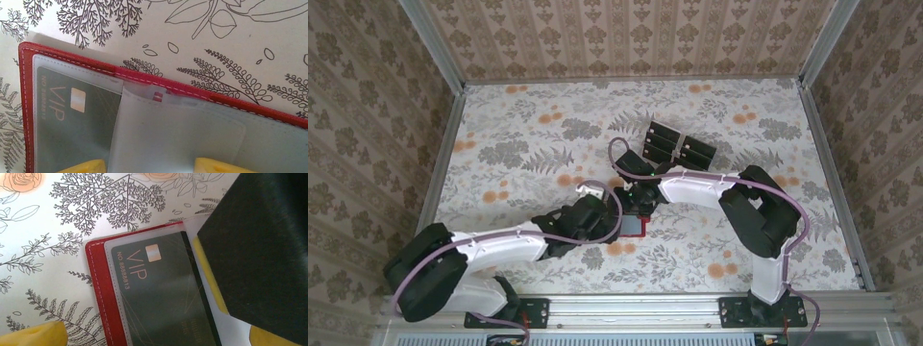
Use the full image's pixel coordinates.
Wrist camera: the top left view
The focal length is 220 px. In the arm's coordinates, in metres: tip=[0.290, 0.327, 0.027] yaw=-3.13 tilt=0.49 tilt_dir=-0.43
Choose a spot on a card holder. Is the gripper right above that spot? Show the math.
Card holder: at (26, 107)
Where the gripper would land: (153, 164)
Gap right in the image ≈ -0.082 m
Gap up in the image ≈ 0.015 m
Image right, in the arm's axes = (cos(yaw), sin(yaw)) = (cos(-3.13), sin(-3.13)) = (-1.000, -0.012)
Image up, in the arm's axes = (-sin(yaw), cos(yaw)) = (0.012, -1.000)
Move = gap right × image right + gap up × image up = -0.082 × (-1.000, -0.012) + 0.015 × (0.012, -1.000) = (0.082, -0.014) m
Goal = tip + move = (0.290, 0.327) + (0.082, -0.014) = (0.372, 0.313) m
Length of the move = √(0.082² + (-0.014)²) = 0.083 m
Lined up (within 0.02 m)? 0.083 ≥ 0.02, so no
